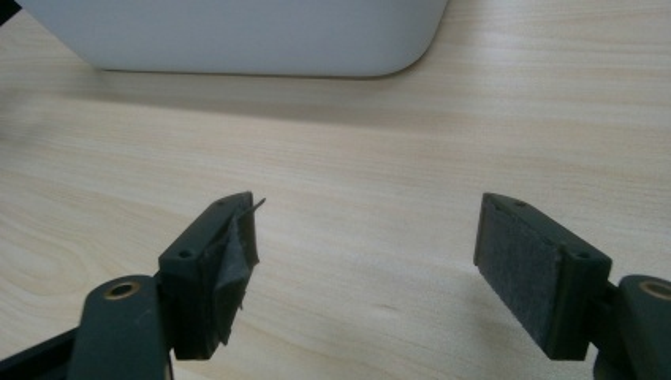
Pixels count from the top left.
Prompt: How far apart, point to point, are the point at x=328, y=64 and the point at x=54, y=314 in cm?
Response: 19.2 centimetres

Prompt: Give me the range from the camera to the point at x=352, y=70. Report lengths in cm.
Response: 19.1 centimetres

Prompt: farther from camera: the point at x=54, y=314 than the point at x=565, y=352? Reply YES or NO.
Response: YES

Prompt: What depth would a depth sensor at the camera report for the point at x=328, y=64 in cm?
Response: 19.3 centimetres

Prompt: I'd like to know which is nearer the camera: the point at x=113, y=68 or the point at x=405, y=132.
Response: The point at x=405, y=132

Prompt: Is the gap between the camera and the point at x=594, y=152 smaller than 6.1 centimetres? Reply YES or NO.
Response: NO

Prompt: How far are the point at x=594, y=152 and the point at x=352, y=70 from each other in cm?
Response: 12.0 centimetres

